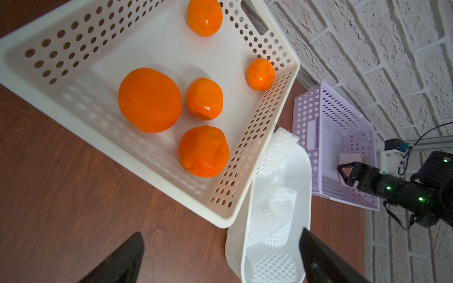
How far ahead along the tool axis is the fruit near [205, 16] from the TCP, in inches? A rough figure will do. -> roughly 10 inches
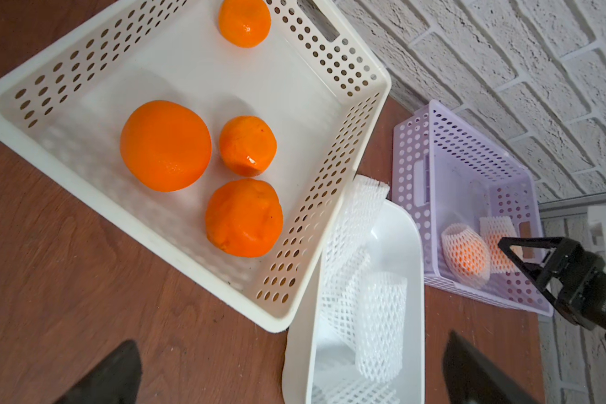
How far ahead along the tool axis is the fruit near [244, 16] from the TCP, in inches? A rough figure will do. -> roughly 13 inches
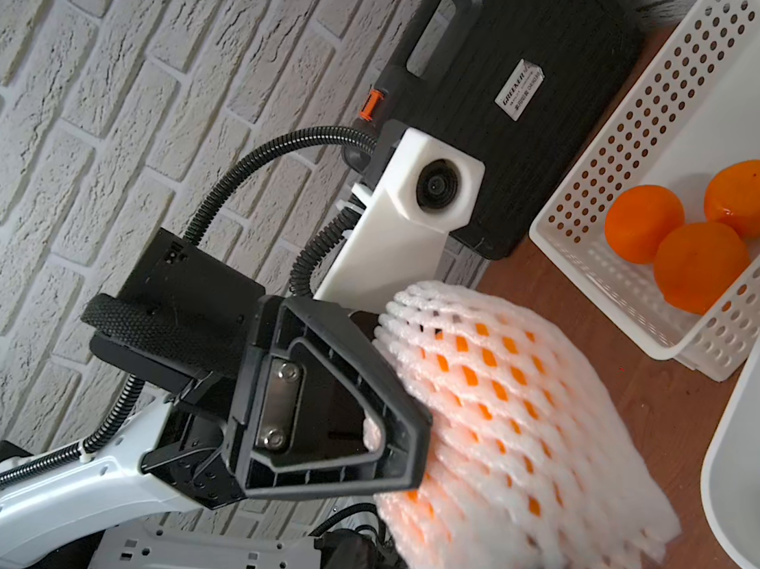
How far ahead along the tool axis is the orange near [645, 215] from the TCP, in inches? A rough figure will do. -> roughly 14 inches
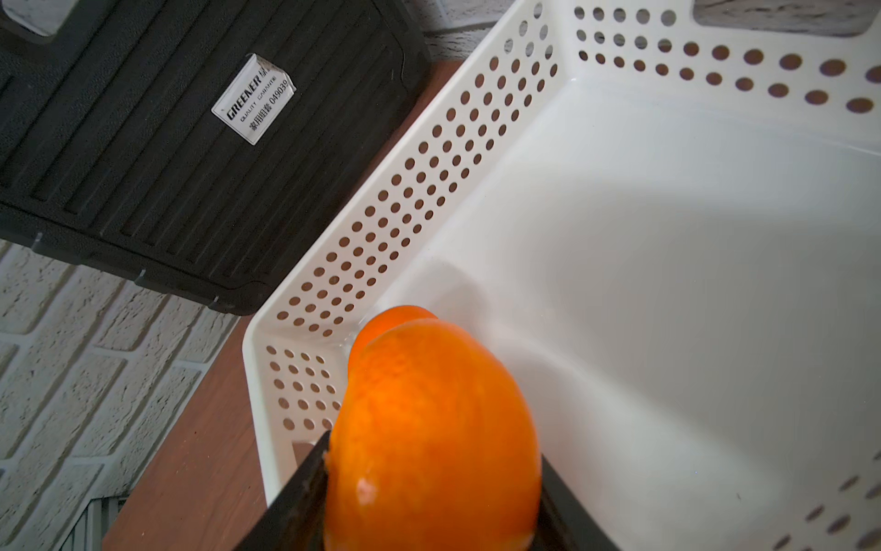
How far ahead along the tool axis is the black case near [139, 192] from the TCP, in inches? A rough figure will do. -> roughly 7 inches
